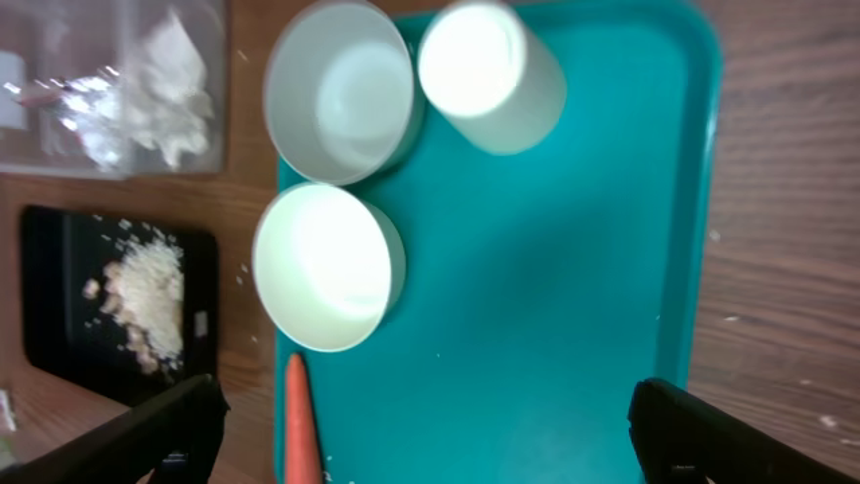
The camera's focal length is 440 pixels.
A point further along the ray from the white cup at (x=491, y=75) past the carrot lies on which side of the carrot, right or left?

left

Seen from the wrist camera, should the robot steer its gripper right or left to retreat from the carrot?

right

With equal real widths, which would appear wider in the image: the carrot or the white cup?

the white cup

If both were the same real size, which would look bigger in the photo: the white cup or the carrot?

the white cup

